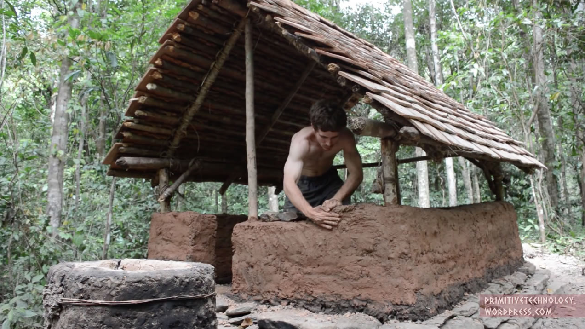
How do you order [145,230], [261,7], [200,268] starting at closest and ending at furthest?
1. [200,268]
2. [261,7]
3. [145,230]

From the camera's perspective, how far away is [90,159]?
36.0ft

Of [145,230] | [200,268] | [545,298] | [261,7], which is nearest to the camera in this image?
[200,268]

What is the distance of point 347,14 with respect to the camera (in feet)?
45.3

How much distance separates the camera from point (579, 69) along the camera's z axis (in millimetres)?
9038

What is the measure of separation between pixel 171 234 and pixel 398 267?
2.76 m

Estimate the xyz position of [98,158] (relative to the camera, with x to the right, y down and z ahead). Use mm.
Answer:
(-4372, -145, 9500)

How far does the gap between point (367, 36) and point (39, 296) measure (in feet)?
39.5

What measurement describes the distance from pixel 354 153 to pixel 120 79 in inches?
201

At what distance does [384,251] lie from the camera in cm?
312

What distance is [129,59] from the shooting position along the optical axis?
8.19 metres

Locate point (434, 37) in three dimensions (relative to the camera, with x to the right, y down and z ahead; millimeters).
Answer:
(4030, -3607, 11951)

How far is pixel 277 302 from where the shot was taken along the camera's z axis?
11.9ft

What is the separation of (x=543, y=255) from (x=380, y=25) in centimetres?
926

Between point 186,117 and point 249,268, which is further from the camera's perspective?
point 186,117

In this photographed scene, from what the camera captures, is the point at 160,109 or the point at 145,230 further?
the point at 145,230

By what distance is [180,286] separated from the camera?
2.08 meters

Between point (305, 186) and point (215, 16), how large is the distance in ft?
6.52

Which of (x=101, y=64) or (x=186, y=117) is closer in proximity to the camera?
(x=186, y=117)

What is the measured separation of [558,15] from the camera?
25.1ft

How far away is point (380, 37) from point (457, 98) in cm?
395

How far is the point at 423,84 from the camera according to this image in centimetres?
564

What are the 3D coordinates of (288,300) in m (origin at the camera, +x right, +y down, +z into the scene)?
(-0.03, 1.15, 3.56)
